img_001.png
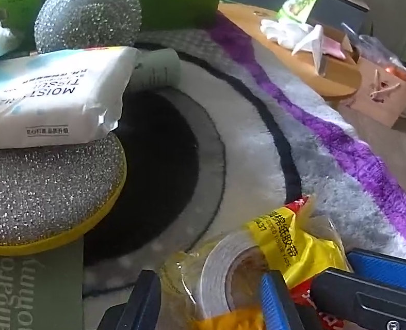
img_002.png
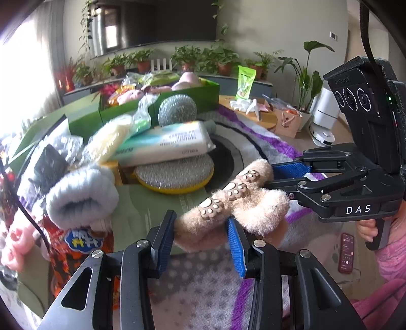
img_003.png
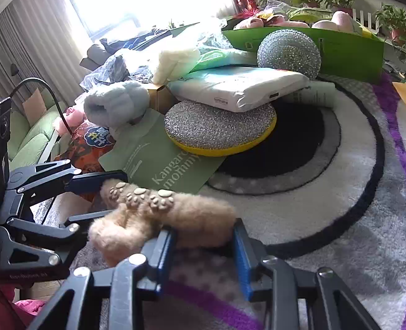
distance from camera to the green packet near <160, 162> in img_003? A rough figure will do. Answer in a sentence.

The camera is separated from the green packet near <160, 162> in img_003 by 17 centimeters.

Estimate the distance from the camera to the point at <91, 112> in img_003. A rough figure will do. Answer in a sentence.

The camera sees the point at <91, 112> in img_003 at a depth of 19 centimeters.

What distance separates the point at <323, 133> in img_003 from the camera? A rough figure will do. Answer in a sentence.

The point at <323, 133> in img_003 sits 14 centimeters from the camera.

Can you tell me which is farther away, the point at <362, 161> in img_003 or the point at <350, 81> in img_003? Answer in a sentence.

Checking the point at <362, 161> in img_003 against the point at <350, 81> in img_003, the farther from the camera turns out to be the point at <350, 81> in img_003.

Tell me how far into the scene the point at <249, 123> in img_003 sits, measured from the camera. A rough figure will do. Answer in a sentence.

The point at <249, 123> in img_003 has a depth from the camera of 15 centimeters.

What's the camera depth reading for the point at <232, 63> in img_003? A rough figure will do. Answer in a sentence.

The depth of the point at <232, 63> in img_003 is 20 centimeters.

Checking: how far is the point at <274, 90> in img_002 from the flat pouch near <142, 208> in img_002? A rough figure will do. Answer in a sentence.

Measured in 3D, the distance from the point at <274, 90> in img_002 to the flat pouch near <142, 208> in img_002 is 166 centimeters.

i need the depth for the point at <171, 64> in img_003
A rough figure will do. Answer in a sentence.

The camera sees the point at <171, 64> in img_003 at a depth of 18 centimeters.

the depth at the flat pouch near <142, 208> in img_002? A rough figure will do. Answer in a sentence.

Looking through the camera, the flat pouch near <142, 208> in img_002 is about 16 centimeters away.

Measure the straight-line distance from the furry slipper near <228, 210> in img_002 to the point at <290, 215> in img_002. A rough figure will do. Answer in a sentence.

The Euclidean distance from the furry slipper near <228, 210> in img_002 to the point at <290, 215> in img_002 measures 12 centimeters.

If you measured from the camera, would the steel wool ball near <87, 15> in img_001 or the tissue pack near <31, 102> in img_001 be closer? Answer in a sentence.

Of the steel wool ball near <87, 15> in img_001 and the tissue pack near <31, 102> in img_001, the camera is closer to the tissue pack.

